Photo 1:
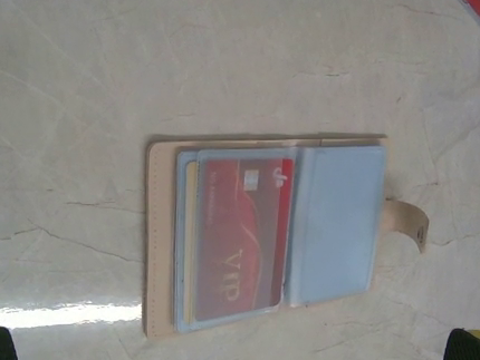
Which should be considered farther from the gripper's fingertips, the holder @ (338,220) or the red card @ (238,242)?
the holder

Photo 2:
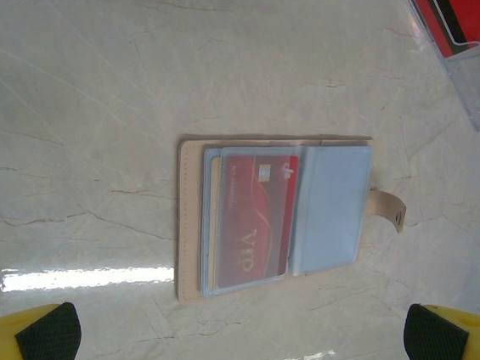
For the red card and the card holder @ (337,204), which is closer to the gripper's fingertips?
the red card

